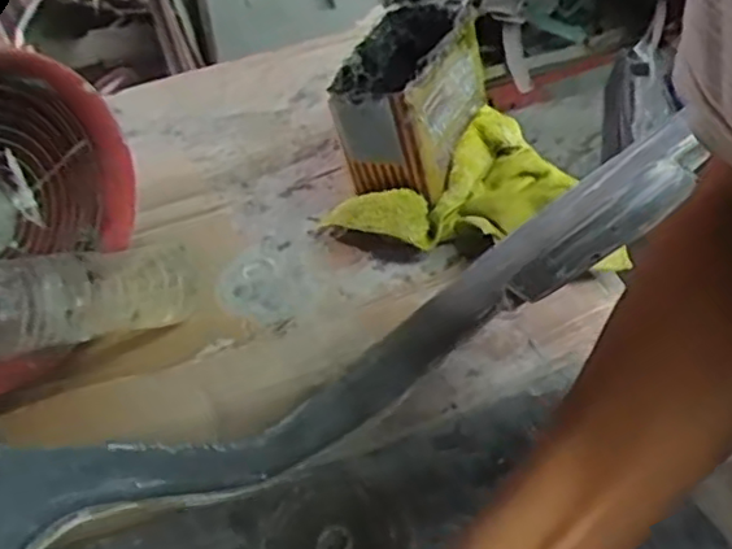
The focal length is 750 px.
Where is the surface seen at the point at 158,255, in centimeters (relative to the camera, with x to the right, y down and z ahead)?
(-19.6, -1.8, 71.8)

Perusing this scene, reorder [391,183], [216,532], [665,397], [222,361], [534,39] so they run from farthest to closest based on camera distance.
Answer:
[534,39]
[391,183]
[222,361]
[216,532]
[665,397]

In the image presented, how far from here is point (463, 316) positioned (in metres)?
0.552

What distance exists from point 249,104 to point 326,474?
1.869ft

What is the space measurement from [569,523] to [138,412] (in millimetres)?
400

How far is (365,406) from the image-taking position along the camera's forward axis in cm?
52.1

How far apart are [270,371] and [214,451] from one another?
14.2cm

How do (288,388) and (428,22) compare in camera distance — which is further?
(428,22)

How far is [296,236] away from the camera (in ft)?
2.632

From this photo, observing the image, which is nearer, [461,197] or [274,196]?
[461,197]

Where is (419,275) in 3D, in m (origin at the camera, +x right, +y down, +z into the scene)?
(0.052, 0.001, 0.726)

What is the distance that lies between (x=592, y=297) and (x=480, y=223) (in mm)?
123

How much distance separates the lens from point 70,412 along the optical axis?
607mm

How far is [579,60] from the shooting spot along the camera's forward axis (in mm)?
2391

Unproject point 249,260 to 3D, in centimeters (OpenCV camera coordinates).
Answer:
(-12.2, -1.5, 79.3)

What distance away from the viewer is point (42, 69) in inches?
23.44

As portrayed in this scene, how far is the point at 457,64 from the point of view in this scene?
0.746m

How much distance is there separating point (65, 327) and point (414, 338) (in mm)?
292

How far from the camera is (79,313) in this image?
0.625m

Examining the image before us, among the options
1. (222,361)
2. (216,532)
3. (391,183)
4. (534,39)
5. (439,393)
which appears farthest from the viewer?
(534,39)

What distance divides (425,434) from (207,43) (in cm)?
146.1

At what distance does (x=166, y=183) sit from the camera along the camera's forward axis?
0.869 meters

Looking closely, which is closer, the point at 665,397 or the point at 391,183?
the point at 665,397
